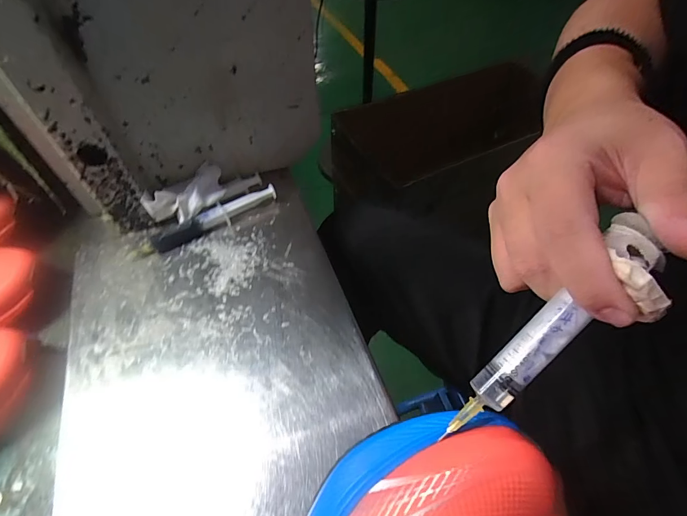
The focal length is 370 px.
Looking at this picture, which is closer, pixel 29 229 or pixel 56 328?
pixel 56 328

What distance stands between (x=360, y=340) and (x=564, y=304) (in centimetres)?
18.4

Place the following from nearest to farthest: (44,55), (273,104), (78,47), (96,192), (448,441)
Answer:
(448,441) → (44,55) → (78,47) → (96,192) → (273,104)

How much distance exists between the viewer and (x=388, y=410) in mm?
275

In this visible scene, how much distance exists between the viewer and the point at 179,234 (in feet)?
1.226

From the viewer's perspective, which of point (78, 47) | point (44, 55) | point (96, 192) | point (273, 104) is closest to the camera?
point (44, 55)

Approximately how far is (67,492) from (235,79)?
0.362 metres

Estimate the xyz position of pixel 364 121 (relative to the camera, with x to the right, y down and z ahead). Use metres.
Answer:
(0.062, -0.399, 1.070)

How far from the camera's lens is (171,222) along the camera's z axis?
396mm

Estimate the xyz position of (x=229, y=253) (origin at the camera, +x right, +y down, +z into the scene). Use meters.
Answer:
(-0.115, -0.004, 0.369)

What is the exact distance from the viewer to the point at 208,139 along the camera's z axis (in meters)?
0.390

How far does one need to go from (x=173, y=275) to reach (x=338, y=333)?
0.171 meters

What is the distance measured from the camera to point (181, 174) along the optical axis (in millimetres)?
407

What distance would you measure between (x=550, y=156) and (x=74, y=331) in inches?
14.97

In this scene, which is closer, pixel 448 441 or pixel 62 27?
pixel 448 441

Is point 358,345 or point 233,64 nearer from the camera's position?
point 358,345

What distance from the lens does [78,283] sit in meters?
0.354

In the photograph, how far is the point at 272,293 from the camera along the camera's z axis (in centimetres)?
34.1

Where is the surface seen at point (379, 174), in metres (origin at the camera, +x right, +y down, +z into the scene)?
(0.120, -0.277, 1.215)

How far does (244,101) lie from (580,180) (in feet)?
1.072

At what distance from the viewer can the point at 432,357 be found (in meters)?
0.482

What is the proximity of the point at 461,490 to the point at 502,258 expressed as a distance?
10.6 centimetres

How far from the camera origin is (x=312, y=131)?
0.436m
